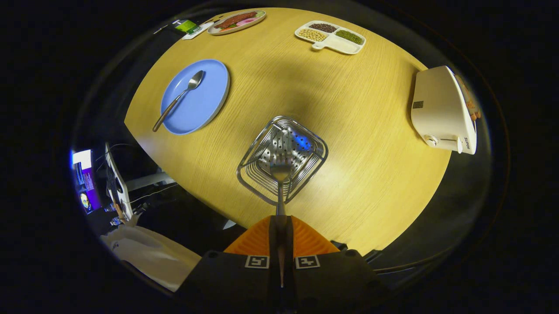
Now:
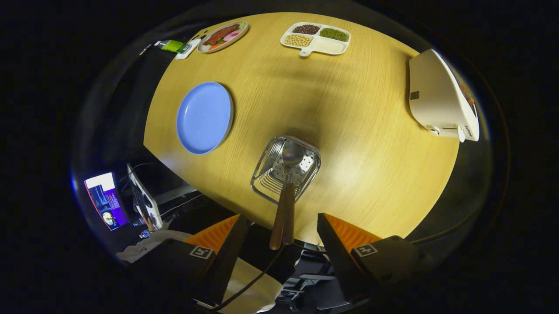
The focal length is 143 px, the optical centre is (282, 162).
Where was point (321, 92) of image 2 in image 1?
[326, 86]
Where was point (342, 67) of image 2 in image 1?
[352, 66]
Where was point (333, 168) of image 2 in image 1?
[328, 166]
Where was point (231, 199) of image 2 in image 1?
[206, 190]
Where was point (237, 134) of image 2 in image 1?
[226, 116]
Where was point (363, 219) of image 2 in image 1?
[350, 224]
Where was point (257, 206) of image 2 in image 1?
[232, 200]
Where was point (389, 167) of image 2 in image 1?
[383, 171]
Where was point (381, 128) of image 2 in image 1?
[381, 131]
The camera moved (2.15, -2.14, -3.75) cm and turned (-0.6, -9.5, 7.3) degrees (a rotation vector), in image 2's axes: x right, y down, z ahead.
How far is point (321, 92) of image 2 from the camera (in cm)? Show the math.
Same point in image 1: (326, 86)
Lens distortion: too large to triangulate
Estimated depth ≈ 24.8 cm
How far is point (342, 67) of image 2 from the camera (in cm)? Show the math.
Same point in image 1: (352, 66)
Lens distortion: too large to triangulate
Estimated depth ≈ 22.3 cm
